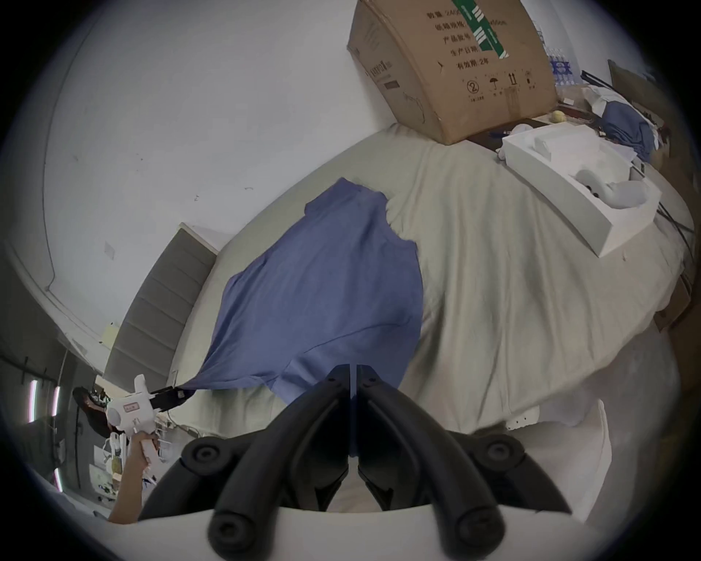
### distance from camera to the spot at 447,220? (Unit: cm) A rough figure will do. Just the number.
32

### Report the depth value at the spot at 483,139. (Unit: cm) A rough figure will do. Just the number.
40

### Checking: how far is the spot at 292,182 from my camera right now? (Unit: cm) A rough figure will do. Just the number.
111

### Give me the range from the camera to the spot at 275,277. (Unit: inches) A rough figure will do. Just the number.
20

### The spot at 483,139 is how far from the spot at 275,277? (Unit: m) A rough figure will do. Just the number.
0.68

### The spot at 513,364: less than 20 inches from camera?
yep

